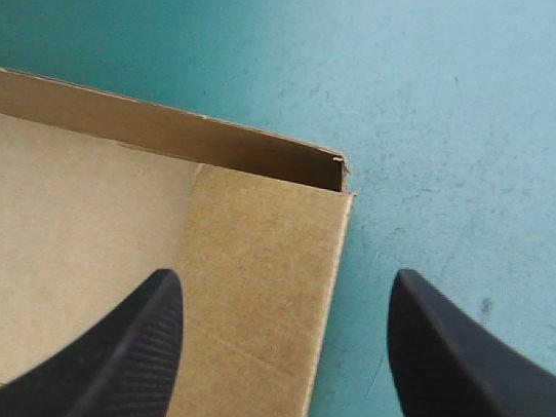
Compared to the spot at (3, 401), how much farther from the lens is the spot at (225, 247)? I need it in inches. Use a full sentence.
The extra depth of the spot at (225, 247) over the spot at (3, 401) is 7.0 in.
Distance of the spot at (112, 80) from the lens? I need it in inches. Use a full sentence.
The range from the camera to the spot at (112, 80) is 14.2 in.
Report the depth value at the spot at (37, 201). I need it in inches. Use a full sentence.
From the viewpoint of this photo, the spot at (37, 201) is 14.2 in away.
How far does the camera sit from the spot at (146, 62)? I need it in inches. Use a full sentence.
The photo places the spot at (146, 62) at a depth of 14.1 in.
